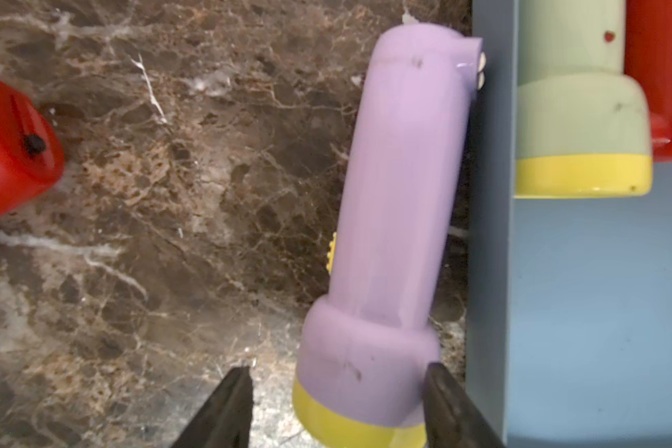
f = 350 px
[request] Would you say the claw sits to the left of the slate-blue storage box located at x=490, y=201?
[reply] Yes
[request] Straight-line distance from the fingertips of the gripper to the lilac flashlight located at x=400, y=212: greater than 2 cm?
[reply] Yes
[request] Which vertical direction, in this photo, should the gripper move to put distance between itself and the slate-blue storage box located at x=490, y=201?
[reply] Down
